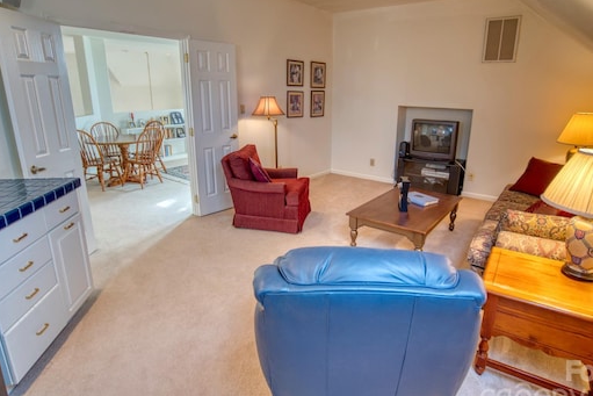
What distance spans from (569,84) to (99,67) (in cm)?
764

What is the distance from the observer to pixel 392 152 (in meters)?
5.47

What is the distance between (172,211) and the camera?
4.38 m

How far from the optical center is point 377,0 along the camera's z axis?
4548mm

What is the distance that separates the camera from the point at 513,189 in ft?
12.3

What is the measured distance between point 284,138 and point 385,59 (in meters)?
2.04

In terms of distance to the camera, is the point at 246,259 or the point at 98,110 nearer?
the point at 246,259

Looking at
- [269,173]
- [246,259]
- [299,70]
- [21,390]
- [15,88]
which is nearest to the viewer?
[21,390]

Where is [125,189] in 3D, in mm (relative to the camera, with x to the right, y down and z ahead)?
(-2649, -141, 5400)

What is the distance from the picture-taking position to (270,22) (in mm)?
4501

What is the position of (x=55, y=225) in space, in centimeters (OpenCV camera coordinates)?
(-146, 16, 214)

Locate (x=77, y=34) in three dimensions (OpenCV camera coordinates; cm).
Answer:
(-377, -284, 587)

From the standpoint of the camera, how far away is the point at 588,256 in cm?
163

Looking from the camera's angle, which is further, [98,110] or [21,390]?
[98,110]

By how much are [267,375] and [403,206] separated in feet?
7.60

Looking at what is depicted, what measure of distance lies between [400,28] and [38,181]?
4.84m

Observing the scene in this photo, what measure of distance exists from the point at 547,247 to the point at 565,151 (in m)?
2.86

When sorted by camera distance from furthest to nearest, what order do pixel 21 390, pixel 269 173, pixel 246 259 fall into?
pixel 269 173, pixel 246 259, pixel 21 390

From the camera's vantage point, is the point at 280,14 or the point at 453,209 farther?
the point at 280,14

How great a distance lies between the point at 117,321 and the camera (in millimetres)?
2370

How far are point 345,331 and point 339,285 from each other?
0.17m

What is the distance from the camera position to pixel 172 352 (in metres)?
2.09

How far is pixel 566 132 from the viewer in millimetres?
3394
